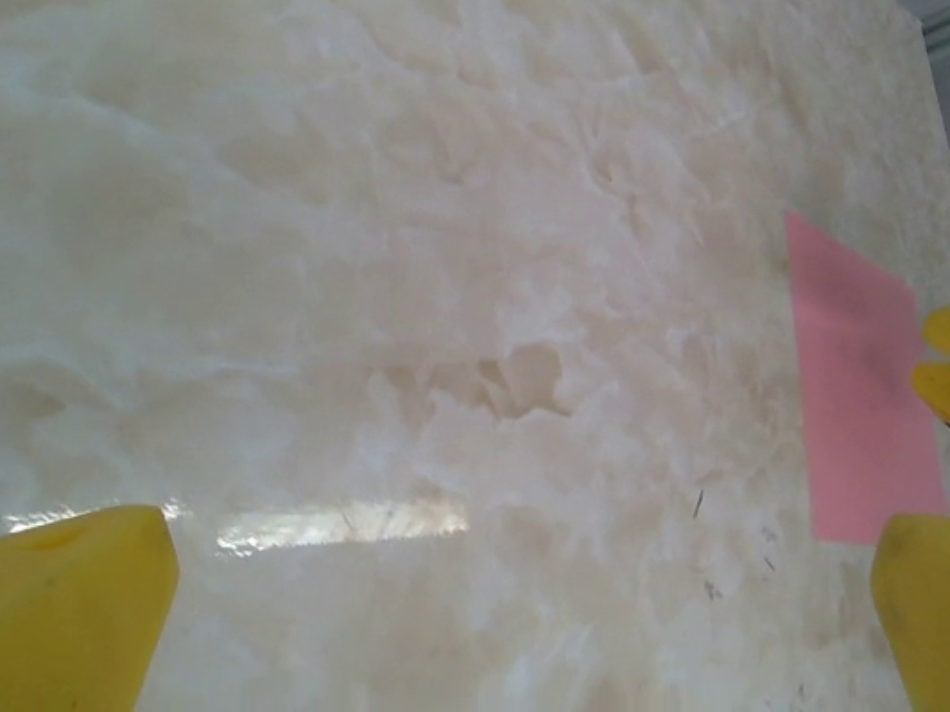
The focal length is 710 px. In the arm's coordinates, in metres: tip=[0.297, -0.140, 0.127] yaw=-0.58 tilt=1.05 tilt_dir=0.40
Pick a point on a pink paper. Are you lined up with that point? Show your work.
Pink paper: at (872, 443)
Going straight down, the gripper lands at: (199, 541)
Offset right in the image ≈ 0.386 m
Offset up in the image ≈ 0.060 m
Image right, in the arm's axes = (cos(yaw), sin(yaw)) = (cos(-0.58), sin(-0.58)) = (0.836, -0.548)
Image up, in the arm's axes = (-sin(yaw), cos(yaw)) = (0.548, 0.836)
Move = offset right × image right + offset up × image up = 0.386 × (0.836, -0.548) + 0.060 × (0.548, 0.836) = (0.356, -0.161) m
Goal = tip + move = (0.297, -0.140) + (0.356, -0.161) = (0.653, -0.301) m
Length of the move = √(0.356² + (-0.161)²) = 0.391 m
Lined up (within 0.02 m)? 0.391 ≥ 0.02, so no
